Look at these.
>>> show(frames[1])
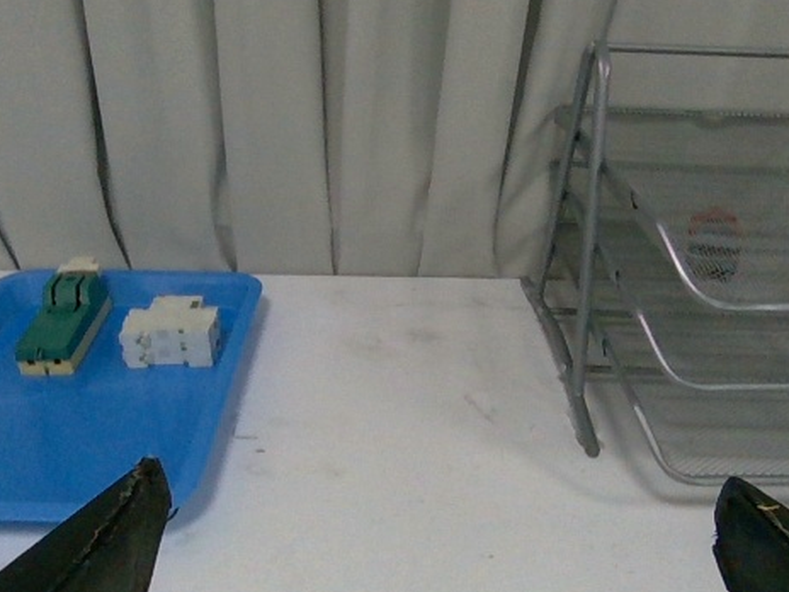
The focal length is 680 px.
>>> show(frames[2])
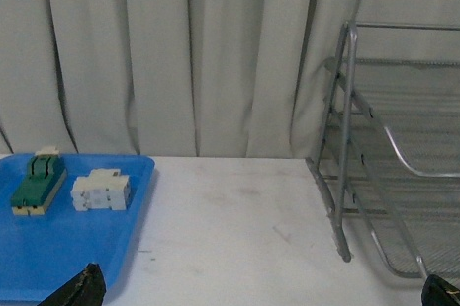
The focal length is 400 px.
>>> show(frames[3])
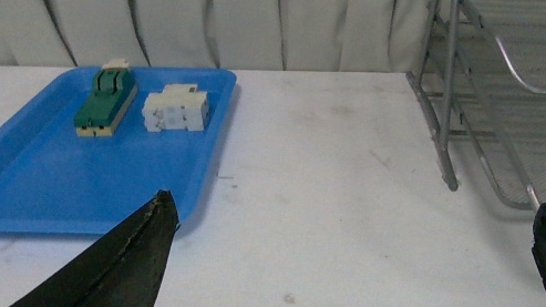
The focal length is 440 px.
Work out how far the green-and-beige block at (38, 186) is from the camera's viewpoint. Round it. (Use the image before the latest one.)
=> 59 cm
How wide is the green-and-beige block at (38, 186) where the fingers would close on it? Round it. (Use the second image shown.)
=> 5 cm
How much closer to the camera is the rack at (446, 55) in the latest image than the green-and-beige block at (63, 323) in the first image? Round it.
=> 8 cm
